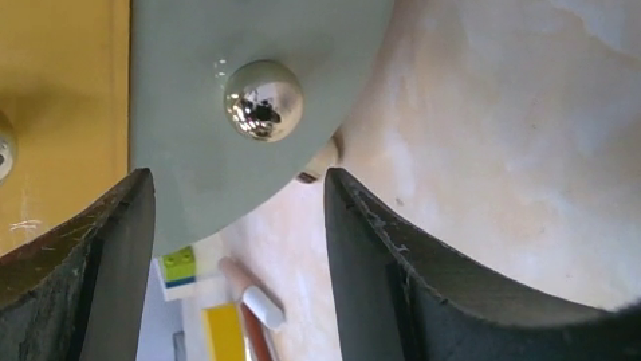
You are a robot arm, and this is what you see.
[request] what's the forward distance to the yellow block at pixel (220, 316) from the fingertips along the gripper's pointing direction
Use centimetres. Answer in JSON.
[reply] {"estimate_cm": 8.1}
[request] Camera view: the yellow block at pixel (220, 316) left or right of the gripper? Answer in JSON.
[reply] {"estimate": "left"}
